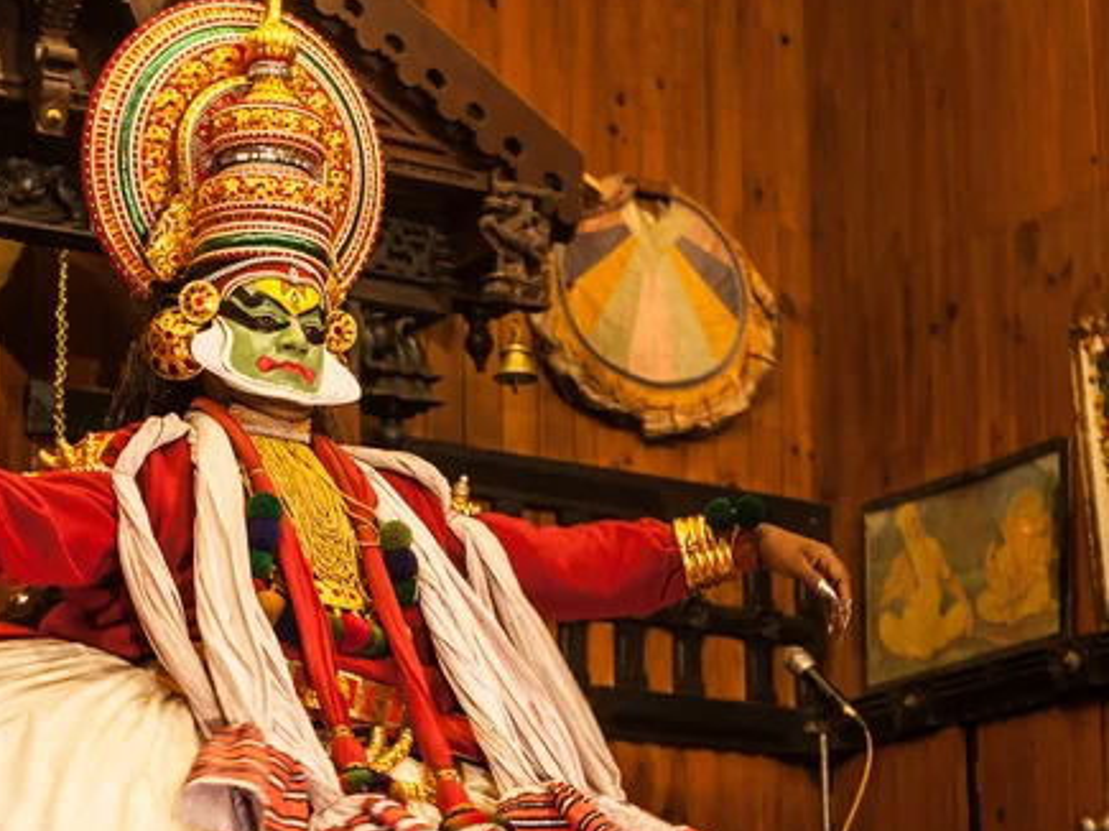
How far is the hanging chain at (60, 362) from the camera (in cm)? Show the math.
Opposite edges: (62, 249), (58, 450)
True size parallel to the image plane ≈ 35.3 cm
Size in the image = sqrt((62 - 58)^2 + (450 - 249)^2) = 201 px
Focal length ≈ 2520 px
Distance from the camera = focal length * true size / size in the image = 2520 * 35.3 / 201 = 442.6 cm
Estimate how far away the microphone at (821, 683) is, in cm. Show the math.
Opposite edges: (782, 653), (862, 719)
True size parallel to the image plane ≈ 20.1 cm
Size in the image = sqrt((862 - 782)^2 + (719 - 653)^2) = 104 px
Distance from the camera = focal length * true size / size in the image = 2520 * 20.1 / 104 = 487.0 cm
